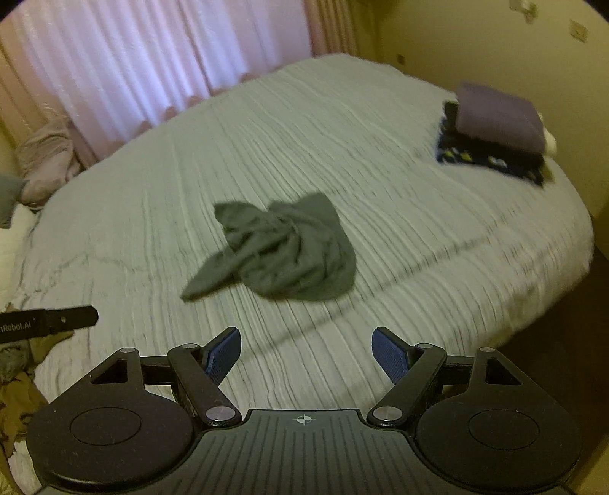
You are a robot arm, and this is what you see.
what's the gap in depth from the point at (453, 224) to the point at (78, 225)
(in centimetres) Tell me briefly.
Something like 26.1 cm.
what's the gap in depth from the point at (485, 242) to the point at (118, 302)
(in centimetres) Tell me briefly.
Something like 8.5 cm.
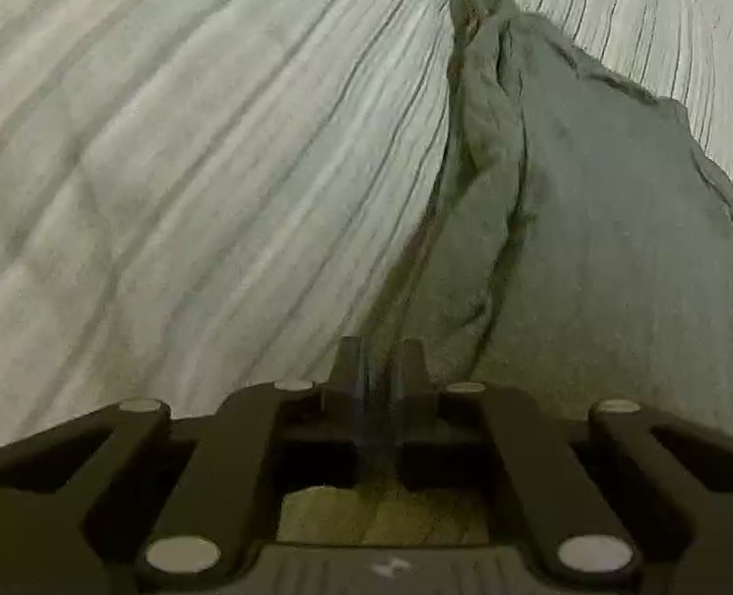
what's the gap in depth from the point at (28, 314) to the point at (211, 213)
(in centimetres) Tell me briefly.
Something like 4.1 cm.
what's the gap in depth from the point at (20, 215) to the point at (219, 280)
(in centimetres) Tell me briefly.
Something like 3.0 cm.
